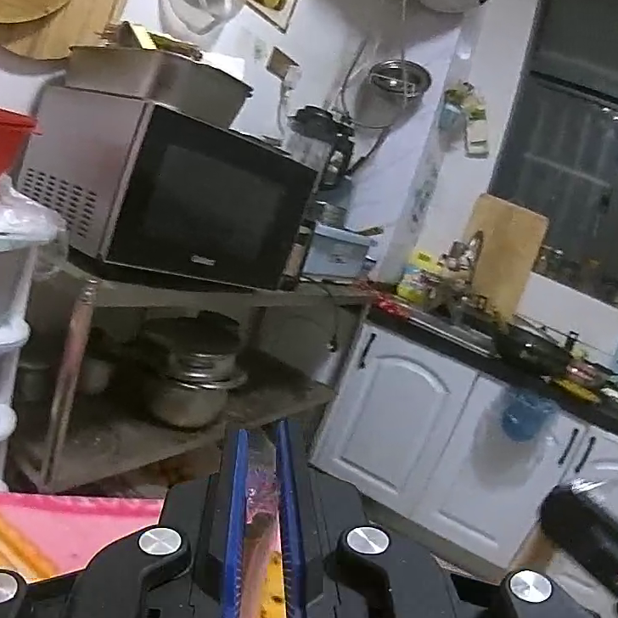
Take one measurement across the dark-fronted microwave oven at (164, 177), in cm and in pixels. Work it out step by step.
True size ≈ 25.7 cm
Endpoints: (132, 269), (187, 115)
Apparent size = √((187 − 132)² + (269 − 115)²) = 164 px
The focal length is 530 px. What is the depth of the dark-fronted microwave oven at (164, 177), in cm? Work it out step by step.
Depth = focal length × true size / apparent size = 530 × 25.7 / 164 = 83.1 cm
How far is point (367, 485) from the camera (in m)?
1.759
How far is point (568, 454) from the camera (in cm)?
138.0
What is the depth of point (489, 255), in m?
1.919
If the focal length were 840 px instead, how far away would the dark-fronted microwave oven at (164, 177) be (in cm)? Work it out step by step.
Depth = focal length × true size / apparent size = 840 × 25.7 / 164 = 131.6 cm
